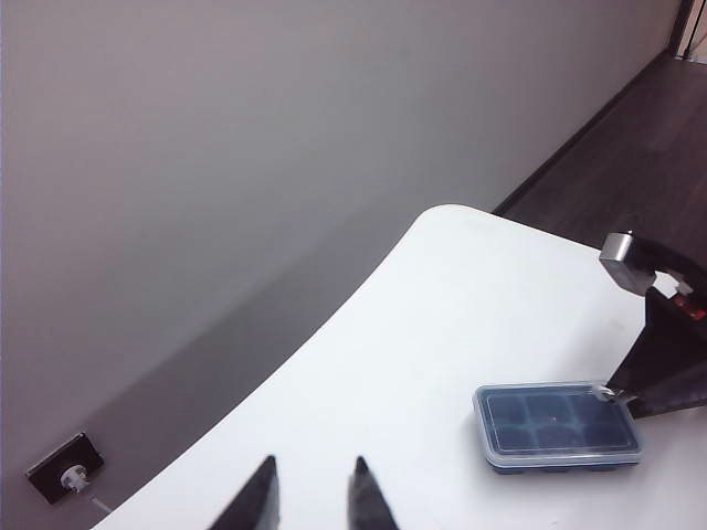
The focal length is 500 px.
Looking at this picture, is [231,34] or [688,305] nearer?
[688,305]

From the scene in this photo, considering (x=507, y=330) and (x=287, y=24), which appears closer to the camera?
(x=507, y=330)

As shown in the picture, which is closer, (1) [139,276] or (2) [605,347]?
(2) [605,347]

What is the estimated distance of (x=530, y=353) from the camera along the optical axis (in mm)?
470

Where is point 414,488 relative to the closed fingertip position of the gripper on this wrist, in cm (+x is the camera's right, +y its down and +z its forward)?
(4.8, 13.0, 28.4)

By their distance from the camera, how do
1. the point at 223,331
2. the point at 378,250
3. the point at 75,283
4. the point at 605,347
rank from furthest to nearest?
the point at 378,250
the point at 223,331
the point at 75,283
the point at 605,347

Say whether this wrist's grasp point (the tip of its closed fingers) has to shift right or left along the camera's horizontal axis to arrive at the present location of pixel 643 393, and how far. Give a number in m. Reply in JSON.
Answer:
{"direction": "right", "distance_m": 0.199}

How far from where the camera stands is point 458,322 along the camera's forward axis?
19.90 inches

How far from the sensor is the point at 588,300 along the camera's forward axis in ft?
1.70

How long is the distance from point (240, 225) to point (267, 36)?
28.9 centimetres

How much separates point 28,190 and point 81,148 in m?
0.07

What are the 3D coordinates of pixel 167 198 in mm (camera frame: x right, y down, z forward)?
(-272, -95, 700)

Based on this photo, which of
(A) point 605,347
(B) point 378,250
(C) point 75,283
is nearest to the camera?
(A) point 605,347

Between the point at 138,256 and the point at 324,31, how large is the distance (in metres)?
0.44

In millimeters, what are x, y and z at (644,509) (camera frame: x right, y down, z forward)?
(200, 173, 356)

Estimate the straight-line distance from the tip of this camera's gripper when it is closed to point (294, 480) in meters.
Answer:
0.32

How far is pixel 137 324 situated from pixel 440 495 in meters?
0.55

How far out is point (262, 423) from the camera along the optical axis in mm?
430

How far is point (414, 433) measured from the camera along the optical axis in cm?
41.4

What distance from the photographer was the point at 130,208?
66.6 centimetres

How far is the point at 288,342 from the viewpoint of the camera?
107.2 cm

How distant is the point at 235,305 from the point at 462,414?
1.864 feet

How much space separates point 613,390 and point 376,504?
337 millimetres

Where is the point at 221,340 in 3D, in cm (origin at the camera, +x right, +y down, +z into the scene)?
(-25.6, 13.4, 90.7)

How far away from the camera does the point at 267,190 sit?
83.8cm

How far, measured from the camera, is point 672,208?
1.73 metres

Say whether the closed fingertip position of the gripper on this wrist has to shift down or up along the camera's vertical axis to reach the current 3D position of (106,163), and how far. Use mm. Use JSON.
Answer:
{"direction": "up", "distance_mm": 163}
